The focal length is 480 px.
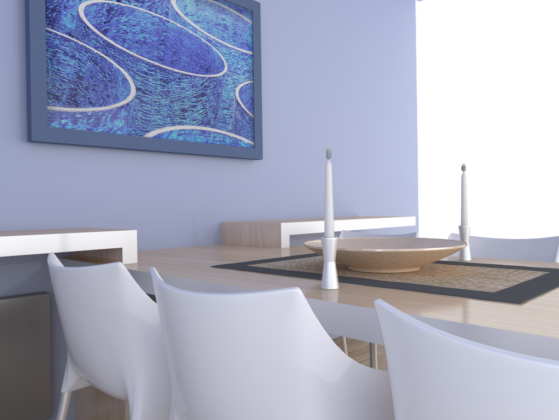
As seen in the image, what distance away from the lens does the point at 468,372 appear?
1.67 feet

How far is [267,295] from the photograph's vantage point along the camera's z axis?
30.0 inches

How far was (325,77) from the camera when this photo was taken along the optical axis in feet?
10.9

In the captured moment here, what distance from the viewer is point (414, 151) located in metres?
4.18

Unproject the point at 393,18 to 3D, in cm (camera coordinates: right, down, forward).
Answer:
(93, -156, 395)

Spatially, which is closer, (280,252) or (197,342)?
(197,342)

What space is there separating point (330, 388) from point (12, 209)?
1.63m

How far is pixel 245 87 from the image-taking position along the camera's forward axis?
271 cm

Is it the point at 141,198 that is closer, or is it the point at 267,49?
the point at 141,198

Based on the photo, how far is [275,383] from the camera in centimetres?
79

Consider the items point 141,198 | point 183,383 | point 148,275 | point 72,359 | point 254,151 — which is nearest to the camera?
point 183,383

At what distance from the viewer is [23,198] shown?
1.95 metres

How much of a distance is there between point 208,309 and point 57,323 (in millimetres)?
1504

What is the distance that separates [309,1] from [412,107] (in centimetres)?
143

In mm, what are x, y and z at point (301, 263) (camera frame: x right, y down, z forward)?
(76, 186, 1673)

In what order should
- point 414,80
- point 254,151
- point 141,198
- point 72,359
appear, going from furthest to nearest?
1. point 414,80
2. point 254,151
3. point 141,198
4. point 72,359

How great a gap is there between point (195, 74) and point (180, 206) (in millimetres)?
682

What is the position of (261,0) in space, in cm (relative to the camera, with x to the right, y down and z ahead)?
(-11, -125, 290)

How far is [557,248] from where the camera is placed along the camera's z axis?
5.93ft

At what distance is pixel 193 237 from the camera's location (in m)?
2.54

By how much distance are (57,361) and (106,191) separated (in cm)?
75

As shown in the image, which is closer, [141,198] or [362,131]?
[141,198]

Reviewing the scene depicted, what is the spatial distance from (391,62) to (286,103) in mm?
1335
